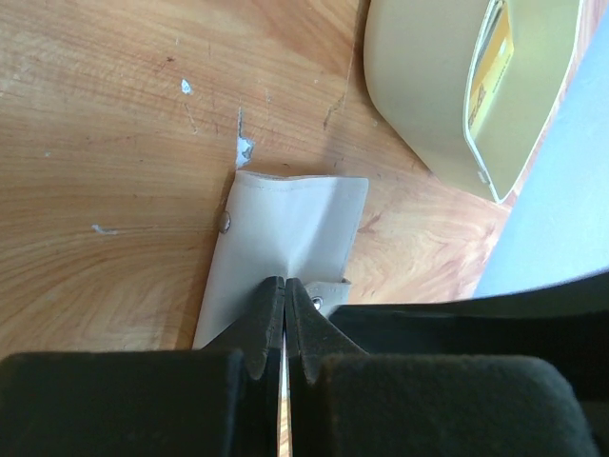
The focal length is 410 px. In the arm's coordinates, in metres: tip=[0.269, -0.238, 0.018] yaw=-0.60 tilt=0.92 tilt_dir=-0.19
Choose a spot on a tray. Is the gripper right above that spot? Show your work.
Tray: at (419, 95)
Where the gripper would land: (259, 269)
Error right in the picture ≈ 0.047 m
Error up in the picture ≈ 0.062 m
Picture right, in the arm's axes = (cos(yaw), sin(yaw)) = (cos(-0.60), sin(-0.60)) = (0.825, -0.565)
Picture up, in the arm's axes = (-sin(yaw), cos(yaw)) = (0.565, 0.825)
Move = error right × picture right + error up × picture up = 0.047 × (0.825, -0.565) + 0.062 × (0.565, 0.825) = (0.074, 0.025) m
Target = tip + move = (0.269, -0.238) + (0.074, 0.025) = (0.343, -0.213) m
Distance to move = √(0.074² + 0.025²) = 0.078 m
Lined up (within 0.02 m)? 0.078 ≥ 0.02, so no
